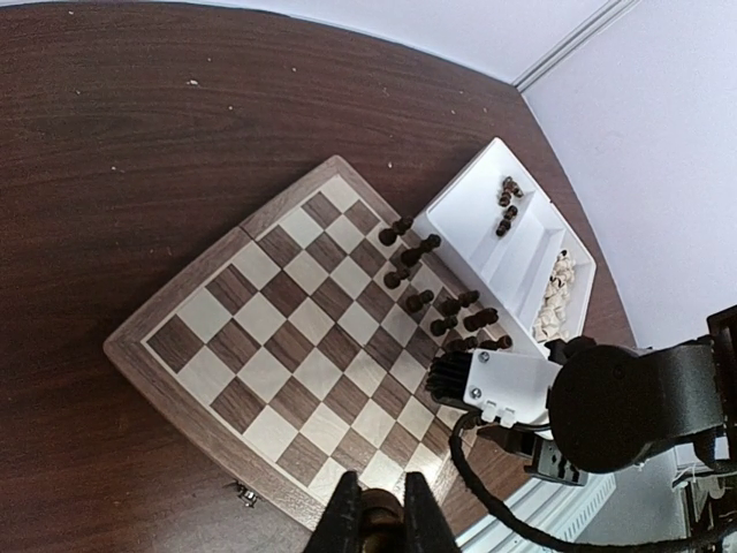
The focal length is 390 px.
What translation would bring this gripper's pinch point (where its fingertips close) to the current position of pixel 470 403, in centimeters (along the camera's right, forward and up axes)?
(5.5, 13.5, -1.8)

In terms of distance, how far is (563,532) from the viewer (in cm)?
39.5

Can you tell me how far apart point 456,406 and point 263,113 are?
0.352 m

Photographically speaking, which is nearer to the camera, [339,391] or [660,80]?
[339,391]

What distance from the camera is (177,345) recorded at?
241 mm

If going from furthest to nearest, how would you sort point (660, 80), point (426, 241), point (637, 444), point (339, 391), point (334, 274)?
point (660, 80)
point (426, 241)
point (334, 274)
point (339, 391)
point (637, 444)

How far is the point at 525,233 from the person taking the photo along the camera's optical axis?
0.565 metres

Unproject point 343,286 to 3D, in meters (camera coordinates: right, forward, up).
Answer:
(-0.031, 0.331, 0.002)

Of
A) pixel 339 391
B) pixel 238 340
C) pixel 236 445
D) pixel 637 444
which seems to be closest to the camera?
pixel 637 444

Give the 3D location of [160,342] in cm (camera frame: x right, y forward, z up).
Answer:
(-15.0, 23.5, -3.7)

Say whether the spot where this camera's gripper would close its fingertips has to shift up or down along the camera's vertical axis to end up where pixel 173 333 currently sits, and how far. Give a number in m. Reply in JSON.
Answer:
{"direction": "up", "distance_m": 0.022}

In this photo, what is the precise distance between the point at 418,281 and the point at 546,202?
0.329 metres

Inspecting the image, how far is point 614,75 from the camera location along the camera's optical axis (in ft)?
2.227

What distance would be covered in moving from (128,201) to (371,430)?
27.9cm

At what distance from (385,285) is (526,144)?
540 mm

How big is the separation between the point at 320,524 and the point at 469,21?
815mm

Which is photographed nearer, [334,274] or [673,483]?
[334,274]

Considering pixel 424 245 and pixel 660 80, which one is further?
pixel 660 80

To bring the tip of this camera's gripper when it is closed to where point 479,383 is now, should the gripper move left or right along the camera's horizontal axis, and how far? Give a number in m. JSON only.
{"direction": "right", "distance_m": 0.061}

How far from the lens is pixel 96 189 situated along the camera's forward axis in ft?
0.859

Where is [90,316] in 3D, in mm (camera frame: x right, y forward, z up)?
(-214, 232, -21)

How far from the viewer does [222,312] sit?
26.7 centimetres

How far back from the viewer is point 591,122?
2.473ft

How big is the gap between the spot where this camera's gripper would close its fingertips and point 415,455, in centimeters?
23.4

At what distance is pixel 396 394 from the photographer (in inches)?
12.60

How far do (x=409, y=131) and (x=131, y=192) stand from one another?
0.367m

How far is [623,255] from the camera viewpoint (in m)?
0.740
